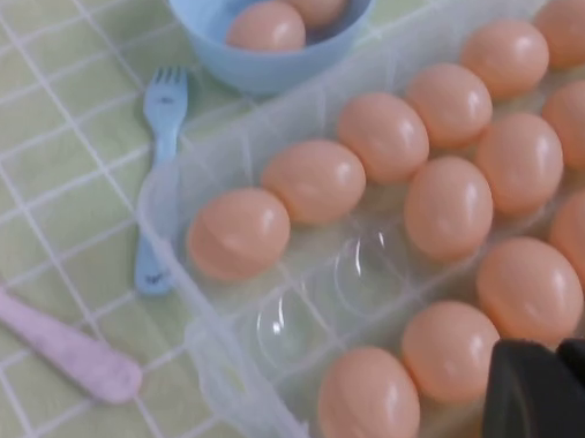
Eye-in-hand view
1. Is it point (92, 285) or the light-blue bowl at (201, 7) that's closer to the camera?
Point (92, 285).
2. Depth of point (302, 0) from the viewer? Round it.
About 42 centimeters.
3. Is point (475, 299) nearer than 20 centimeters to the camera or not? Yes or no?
No.
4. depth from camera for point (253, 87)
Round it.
About 41 centimeters.
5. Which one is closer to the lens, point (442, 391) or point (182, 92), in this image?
Point (442, 391).
